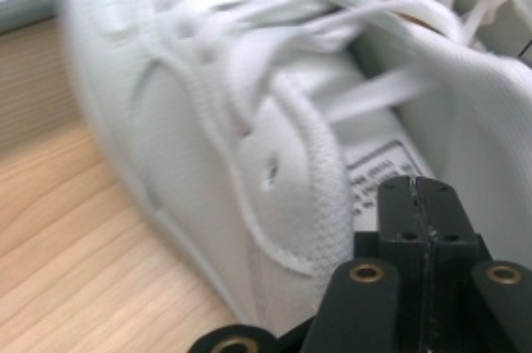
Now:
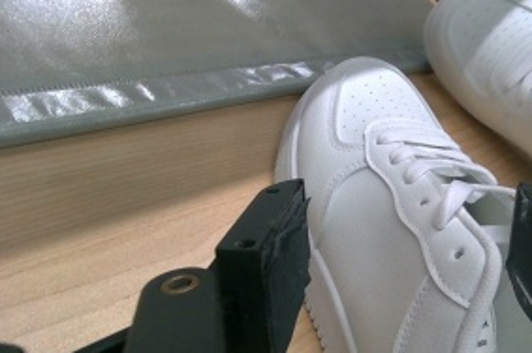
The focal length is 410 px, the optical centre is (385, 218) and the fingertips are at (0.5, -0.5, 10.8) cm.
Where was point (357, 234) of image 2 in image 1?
[180, 170]
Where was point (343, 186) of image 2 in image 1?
[140, 106]
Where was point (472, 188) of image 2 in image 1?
[316, 28]
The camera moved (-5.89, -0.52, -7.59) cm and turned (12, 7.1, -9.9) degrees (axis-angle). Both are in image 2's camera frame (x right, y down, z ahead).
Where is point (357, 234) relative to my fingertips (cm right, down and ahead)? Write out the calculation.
Same point in image 1: (180, 170)
Lens distortion: small
With the camera's turn undone = (180, 170) rotated by (-12, -7.1, 9.9) degrees = (120, 214)
Parallax in x = 120 - 357 = -237 px
Pixels from centre = 120 - 385 = -265 px
Depth = (focal length * move right - pixels from centre * move ahead) / parallax = (410 * (-5.89) - (-265) * (-7.59)) / (-237) = (-2414.9 - 2011.35) / (-237) = -4426.25 / (-237) = 18.7 cm
Right of the camera = (x - centre x) * depth / focal length = (357 - 385) * 18.7 / 410 = -1.3 cm
Down from the camera = (y - centre y) * depth / focal length = (234 - 218) * 18.7 / 410 = 0.7 cm
From the fingertips = (right, down, depth) - fingertips = (-1.3, 0.7, 18.7) - (0.5, -0.5, 10.8) = (-1.8, 1.2, 7.9) cm
Between the fingers? no
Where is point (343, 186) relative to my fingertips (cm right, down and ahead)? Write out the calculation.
Same point in image 1: (140, 106)
Lens distortion: small
With the camera's turn undone = (140, 106) rotated by (-12, -7.1, 9.9) degrees = (96, 143)
Parallax in x = 96 - 343 = -247 px
Pixels from centre = 96 - 385 = -289 px
Depth = (focal length * move right - pixels from centre * move ahead) / parallax = (410 * (-5.89) - (-289) * (-7.59)) / (-247) = (-2414.9 - 2193.51) / (-247) = -4608.41 / (-247) = 18.7 cm
Right of the camera = (x - centre x) * depth / focal length = (343 - 385) * 18.7 / 410 = -1.9 cm
Down from the camera = (y - centre y) * depth / focal length = (186 - 218) * 18.7 / 410 = -1.5 cm
From the fingertips = (right, down, depth) - fingertips = (-1.9, -1.5, 18.7) - (0.5, -0.5, 10.8) = (-2.4, -1.0, 7.9) cm
Between the fingers? no
